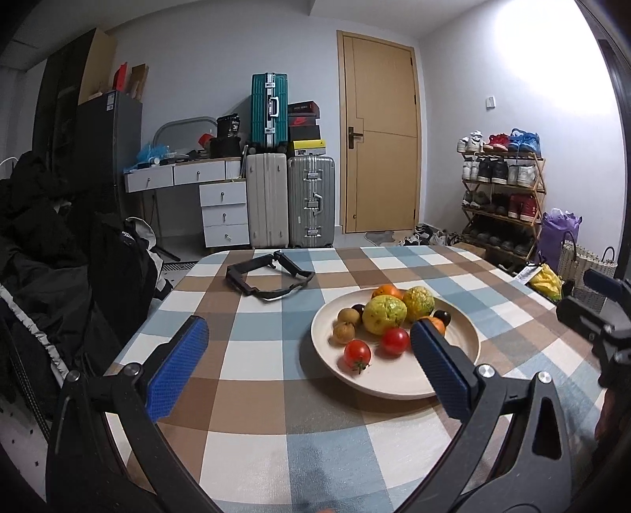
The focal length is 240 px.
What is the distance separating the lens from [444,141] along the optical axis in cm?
203.5

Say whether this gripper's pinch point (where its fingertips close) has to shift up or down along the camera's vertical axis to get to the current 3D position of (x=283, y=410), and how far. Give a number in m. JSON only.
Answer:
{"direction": "down", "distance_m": 0.109}

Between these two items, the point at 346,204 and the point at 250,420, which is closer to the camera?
the point at 250,420

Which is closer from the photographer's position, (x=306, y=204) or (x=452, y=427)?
(x=452, y=427)

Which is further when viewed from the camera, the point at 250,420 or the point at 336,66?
the point at 336,66

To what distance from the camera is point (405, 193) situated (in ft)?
8.132

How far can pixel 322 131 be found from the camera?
2.115 meters

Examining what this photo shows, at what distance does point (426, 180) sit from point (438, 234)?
80.1cm

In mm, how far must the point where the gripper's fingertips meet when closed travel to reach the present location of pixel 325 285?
288

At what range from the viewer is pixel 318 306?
13.81 inches

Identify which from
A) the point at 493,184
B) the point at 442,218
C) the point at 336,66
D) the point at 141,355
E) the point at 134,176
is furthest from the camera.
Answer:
the point at 442,218

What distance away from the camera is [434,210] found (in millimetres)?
2374

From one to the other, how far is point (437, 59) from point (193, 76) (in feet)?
8.230

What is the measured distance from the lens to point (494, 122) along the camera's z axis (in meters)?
1.342

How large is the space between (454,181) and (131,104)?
3.092 meters

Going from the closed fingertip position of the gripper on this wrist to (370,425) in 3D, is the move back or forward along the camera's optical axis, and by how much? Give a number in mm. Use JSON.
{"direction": "forward", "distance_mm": 26}

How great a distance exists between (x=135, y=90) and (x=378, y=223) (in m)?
2.892

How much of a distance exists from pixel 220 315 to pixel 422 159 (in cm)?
271.4

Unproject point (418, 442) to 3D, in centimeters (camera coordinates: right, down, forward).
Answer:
(8.8, 15.7, 13.2)

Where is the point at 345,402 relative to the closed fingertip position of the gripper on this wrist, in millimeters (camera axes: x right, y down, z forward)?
(33, 106, 55)

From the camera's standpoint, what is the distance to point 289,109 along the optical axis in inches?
68.62

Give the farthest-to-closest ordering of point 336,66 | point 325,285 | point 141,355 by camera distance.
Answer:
point 336,66 > point 325,285 > point 141,355

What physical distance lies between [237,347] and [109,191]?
193.9 cm

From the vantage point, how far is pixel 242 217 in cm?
173.7

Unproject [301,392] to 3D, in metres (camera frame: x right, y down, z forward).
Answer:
(-0.006, 0.136, 0.199)

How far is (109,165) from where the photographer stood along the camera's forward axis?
1.328 metres

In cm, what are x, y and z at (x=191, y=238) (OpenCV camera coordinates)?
(-110.4, -8.0, 210.9)
